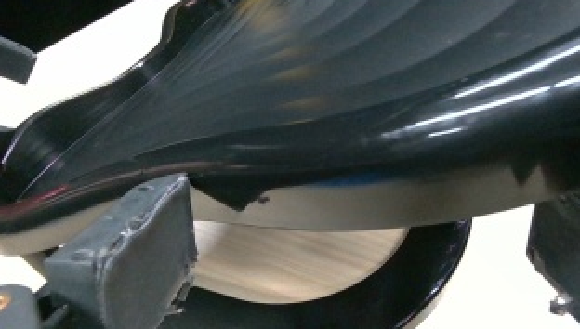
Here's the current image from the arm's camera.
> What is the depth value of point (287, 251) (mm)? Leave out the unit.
285
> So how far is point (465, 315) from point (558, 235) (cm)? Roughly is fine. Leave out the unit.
18
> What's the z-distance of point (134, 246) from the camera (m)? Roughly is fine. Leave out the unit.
0.07
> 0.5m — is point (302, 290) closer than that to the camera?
yes
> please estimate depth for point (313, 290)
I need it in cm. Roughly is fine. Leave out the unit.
26
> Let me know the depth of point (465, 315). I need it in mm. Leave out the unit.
237
